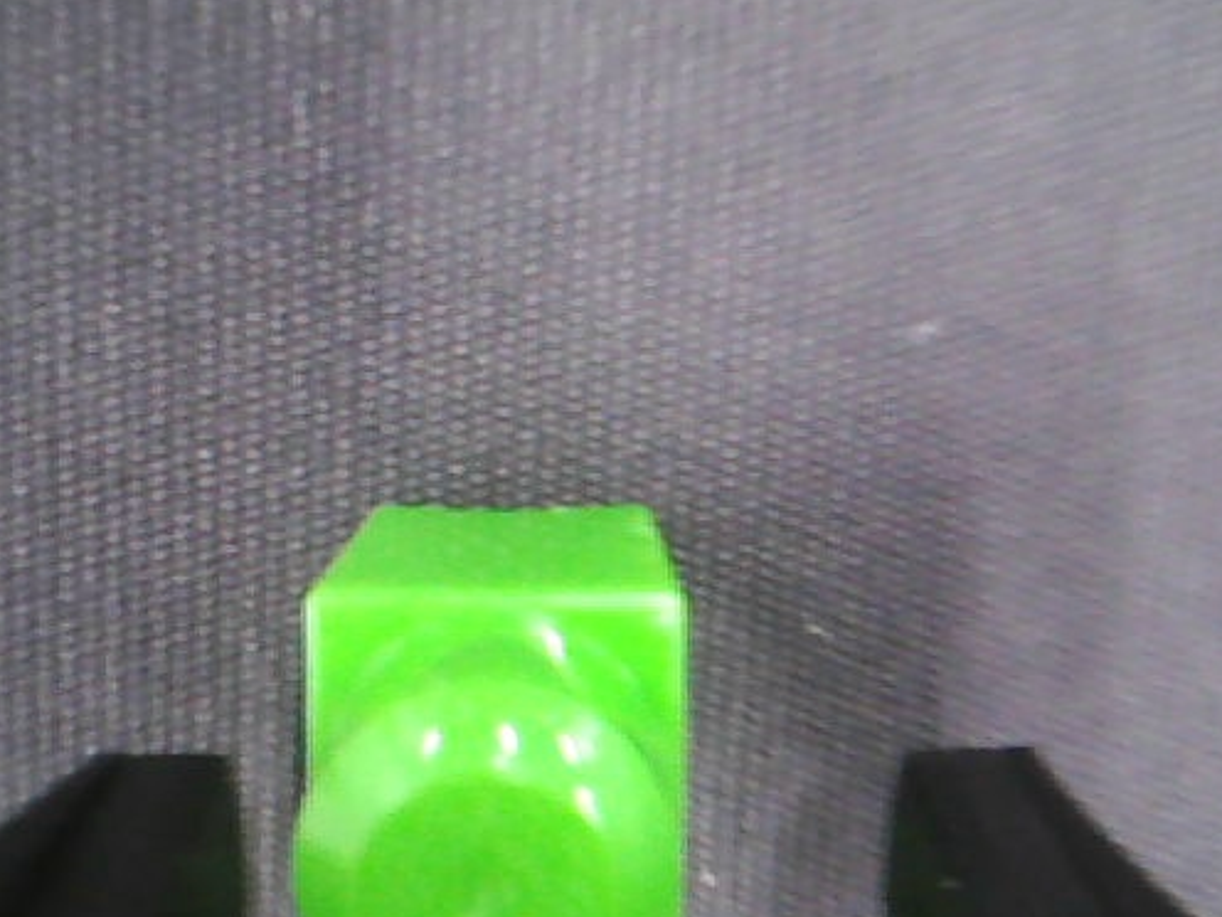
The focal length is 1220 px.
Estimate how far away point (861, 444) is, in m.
0.133
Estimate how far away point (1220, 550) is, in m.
0.134
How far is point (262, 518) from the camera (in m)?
0.135
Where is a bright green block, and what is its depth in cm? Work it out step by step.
Location: (491, 831)
Opposite edges: (301, 817), (683, 817)
Size in the image = 683 - 301 = 382 px
Real size ≈ 2.9 cm
Depth = focal length × real size / size in the image = 1220 × 2.9 / 382 = 9.3 cm
